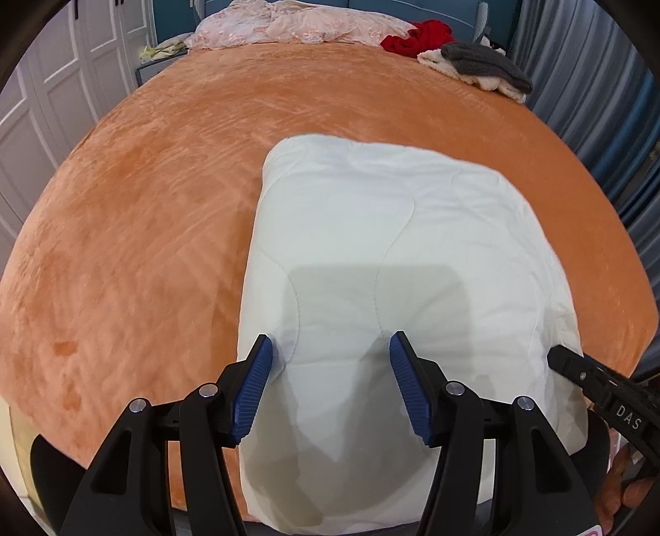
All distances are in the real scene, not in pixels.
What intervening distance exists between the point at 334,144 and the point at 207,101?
41.0 cm

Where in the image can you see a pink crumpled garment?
(297, 29)

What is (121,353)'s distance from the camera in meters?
0.160

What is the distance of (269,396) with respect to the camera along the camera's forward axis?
0.353 ft

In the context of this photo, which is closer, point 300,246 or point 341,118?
point 300,246

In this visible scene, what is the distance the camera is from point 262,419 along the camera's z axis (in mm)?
103

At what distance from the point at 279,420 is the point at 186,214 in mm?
234

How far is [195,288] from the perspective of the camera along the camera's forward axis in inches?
7.85

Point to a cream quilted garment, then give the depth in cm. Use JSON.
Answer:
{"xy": [395, 264], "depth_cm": 13.6}

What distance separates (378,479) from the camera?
0.088 m

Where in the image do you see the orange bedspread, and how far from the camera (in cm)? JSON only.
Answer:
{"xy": [136, 230], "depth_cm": 22.4}

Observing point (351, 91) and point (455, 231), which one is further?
point (351, 91)

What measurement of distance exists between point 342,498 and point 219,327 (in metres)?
0.151

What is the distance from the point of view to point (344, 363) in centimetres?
11.4

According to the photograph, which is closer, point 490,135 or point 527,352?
point 527,352

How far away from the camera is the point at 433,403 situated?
0.226ft

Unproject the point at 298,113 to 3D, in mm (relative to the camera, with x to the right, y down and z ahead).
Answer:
(-56, -279, 365)

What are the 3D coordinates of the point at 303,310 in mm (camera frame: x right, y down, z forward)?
(-14, 16, 125)

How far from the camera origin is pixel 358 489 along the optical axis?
0.281 feet

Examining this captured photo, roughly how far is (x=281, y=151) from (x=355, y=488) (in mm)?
247
